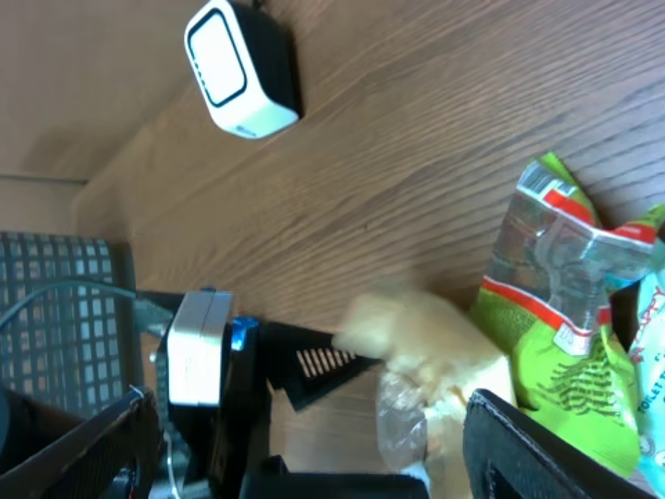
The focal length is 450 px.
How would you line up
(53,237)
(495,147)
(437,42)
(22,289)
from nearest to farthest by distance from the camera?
(495,147), (437,42), (22,289), (53,237)

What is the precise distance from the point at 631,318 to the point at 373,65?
28.3 cm

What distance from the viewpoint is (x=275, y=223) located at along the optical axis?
518 millimetres

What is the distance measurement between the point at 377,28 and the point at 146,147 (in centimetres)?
50.8

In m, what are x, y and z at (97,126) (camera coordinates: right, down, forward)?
(-0.414, -0.217, 0.768)

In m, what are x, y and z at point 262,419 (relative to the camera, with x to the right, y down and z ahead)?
(-0.041, 0.099, 0.260)

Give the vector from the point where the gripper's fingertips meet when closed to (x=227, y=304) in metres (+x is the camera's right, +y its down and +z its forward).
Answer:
(-0.046, -0.008, 0.124)

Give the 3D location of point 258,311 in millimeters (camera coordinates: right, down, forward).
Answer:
(-91, 75, 548)

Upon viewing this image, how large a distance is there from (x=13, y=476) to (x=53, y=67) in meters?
0.677

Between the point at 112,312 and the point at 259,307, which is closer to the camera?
the point at 259,307

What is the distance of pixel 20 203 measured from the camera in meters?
1.006

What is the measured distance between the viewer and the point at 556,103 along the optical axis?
30.3cm

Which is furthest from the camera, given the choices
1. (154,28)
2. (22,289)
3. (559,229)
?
(22,289)

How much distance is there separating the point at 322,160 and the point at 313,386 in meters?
0.240

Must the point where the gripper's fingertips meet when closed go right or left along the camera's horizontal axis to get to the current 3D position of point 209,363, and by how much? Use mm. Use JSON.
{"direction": "left", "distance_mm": 51}

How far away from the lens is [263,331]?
0.290m

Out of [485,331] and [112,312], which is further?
[112,312]

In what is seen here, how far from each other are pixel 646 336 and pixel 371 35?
0.317m

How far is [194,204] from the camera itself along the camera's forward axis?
648mm

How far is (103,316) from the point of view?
0.754 m

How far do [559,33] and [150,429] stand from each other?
1.091 ft

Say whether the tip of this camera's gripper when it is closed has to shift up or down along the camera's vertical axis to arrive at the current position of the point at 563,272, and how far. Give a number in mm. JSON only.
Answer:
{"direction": "up", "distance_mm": 22}

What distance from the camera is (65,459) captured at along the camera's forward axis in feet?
0.202

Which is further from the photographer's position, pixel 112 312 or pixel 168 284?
pixel 112 312

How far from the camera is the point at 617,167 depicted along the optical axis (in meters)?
0.281

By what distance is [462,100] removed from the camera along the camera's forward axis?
1.147 ft

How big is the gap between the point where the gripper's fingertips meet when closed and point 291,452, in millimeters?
467
